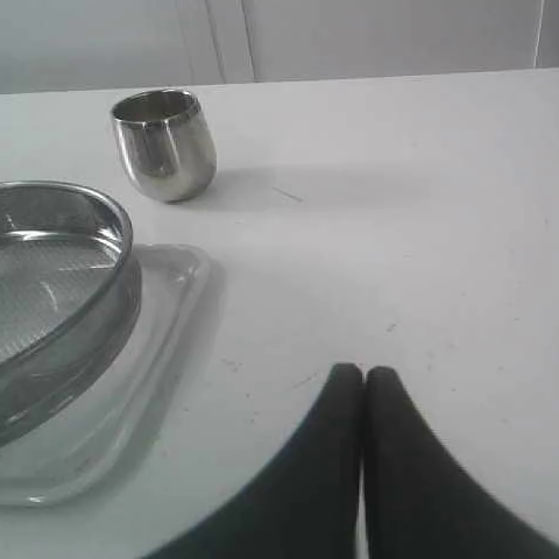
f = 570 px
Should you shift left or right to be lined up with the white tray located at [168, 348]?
The white tray located at [168, 348]? left.
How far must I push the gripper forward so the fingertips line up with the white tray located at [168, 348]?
About 0.215m.
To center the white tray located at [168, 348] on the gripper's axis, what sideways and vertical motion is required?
Go 0.121m left and 0.106m down.
